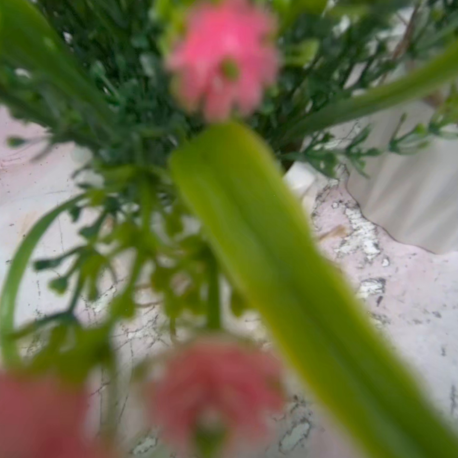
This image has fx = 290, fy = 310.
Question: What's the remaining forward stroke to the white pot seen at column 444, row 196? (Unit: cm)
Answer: Approximately 5.7 cm

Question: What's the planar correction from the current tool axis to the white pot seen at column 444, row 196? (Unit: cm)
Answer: Right by 9.9 cm, then up by 4.5 cm

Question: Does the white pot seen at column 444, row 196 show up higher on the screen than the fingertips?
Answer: Yes

